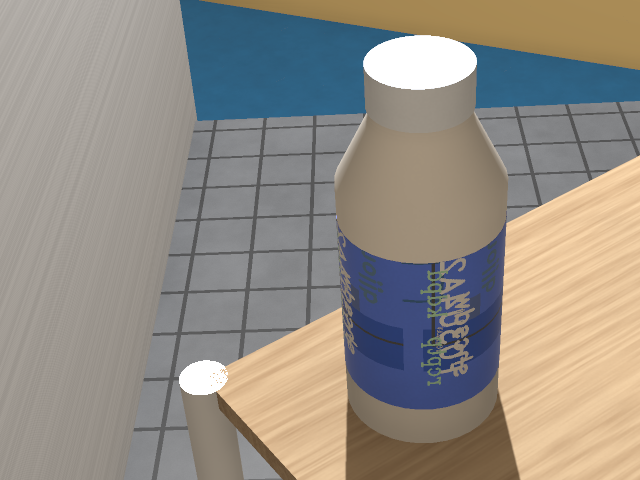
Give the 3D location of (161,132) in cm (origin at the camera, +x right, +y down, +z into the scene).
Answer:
(-13.3, -9.1, 93.4)

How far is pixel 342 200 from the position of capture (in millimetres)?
309

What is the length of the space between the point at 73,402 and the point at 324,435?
315 mm

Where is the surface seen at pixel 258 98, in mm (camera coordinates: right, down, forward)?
(-147, -338, 2651)

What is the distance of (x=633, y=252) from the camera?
41.6cm

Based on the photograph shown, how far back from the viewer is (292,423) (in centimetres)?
35.7

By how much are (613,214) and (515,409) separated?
0.115 meters

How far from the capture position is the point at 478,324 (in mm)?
324

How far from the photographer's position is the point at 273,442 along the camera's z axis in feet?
1.151

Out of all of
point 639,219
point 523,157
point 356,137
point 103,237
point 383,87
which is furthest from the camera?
point 523,157

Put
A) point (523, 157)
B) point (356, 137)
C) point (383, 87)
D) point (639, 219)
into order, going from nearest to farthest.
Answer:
1. point (383, 87)
2. point (356, 137)
3. point (639, 219)
4. point (523, 157)

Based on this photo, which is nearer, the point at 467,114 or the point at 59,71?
the point at 467,114

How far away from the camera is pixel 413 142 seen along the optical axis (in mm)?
292

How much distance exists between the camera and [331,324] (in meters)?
0.394

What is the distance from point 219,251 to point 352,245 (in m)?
0.638

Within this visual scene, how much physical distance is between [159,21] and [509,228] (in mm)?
583

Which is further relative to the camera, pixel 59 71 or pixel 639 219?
pixel 59 71

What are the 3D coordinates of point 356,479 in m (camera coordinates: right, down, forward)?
(0.011, 0.073, 0.337)

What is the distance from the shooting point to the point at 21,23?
0.564 meters

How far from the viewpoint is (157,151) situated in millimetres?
913

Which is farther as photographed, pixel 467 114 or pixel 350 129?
pixel 350 129

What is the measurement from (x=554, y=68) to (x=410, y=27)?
0.402 m

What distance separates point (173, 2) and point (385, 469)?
2.473 feet
